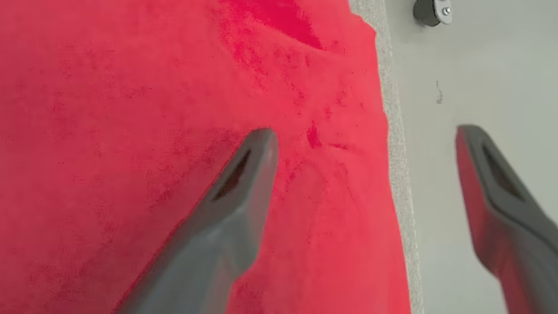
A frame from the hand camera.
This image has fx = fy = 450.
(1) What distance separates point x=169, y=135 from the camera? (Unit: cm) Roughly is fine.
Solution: Maybe 14 cm.
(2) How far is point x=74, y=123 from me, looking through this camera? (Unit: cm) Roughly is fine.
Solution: Roughly 13 cm.
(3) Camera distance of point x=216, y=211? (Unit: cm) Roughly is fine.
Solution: Depth: 9 cm.
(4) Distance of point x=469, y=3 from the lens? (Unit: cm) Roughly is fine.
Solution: Estimated at 97 cm.
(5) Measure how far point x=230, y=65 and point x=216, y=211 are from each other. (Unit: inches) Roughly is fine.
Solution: Just about 3 in.
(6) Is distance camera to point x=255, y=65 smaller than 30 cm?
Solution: Yes.
